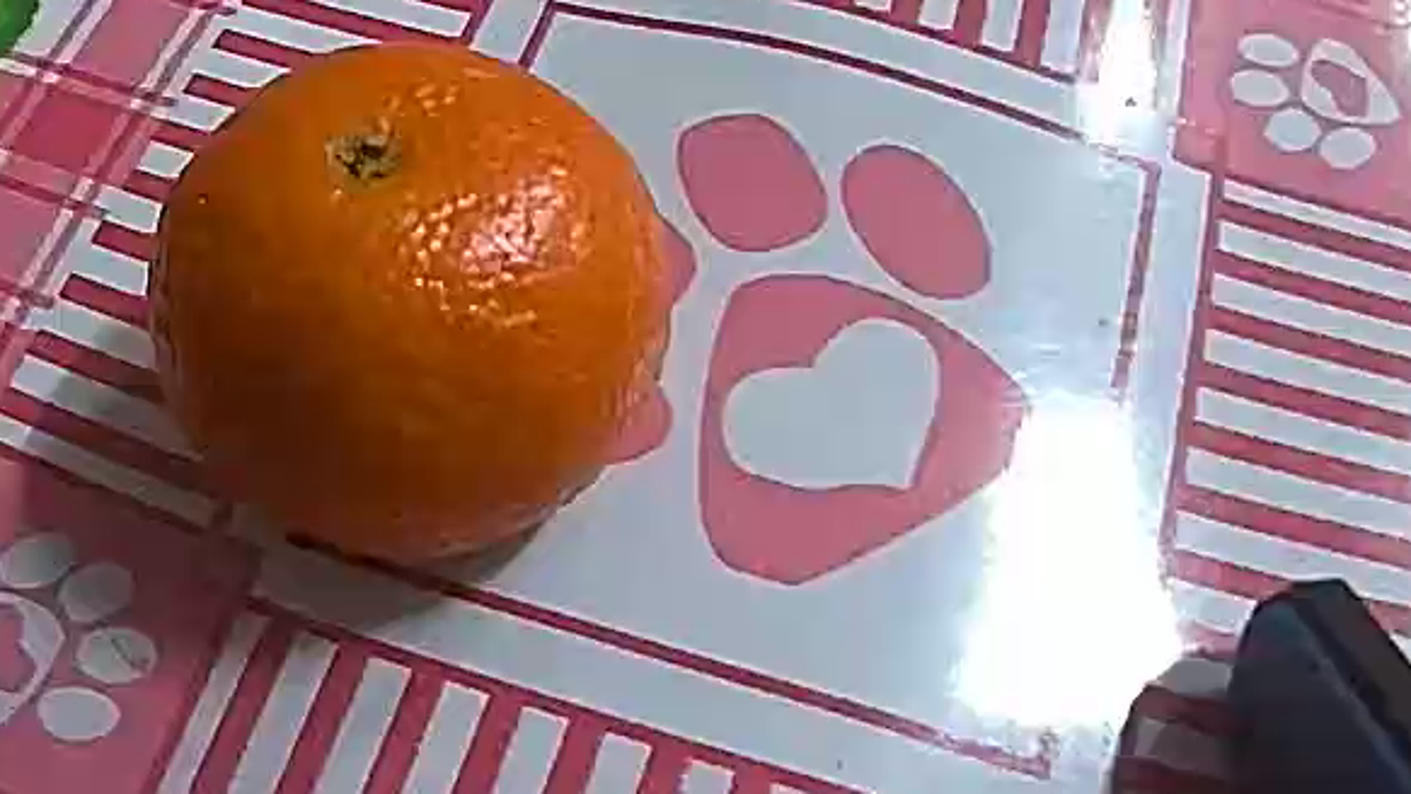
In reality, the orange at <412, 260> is 4 cm wide.
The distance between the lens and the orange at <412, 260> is 10 cm.
